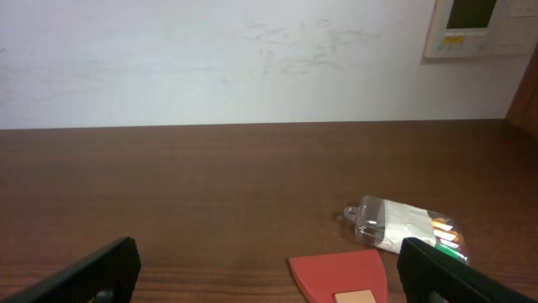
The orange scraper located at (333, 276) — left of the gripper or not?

nope

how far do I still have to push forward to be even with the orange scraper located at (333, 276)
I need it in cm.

Ignoring sideways offset, the orange scraper located at (333, 276) is ahead of the fingertips along the tool axis by 12 cm.

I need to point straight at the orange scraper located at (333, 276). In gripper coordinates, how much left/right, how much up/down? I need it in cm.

The in-plane displacement from the gripper axis to the orange scraper located at (333, 276) amounts to 7 cm right and 16 cm down.

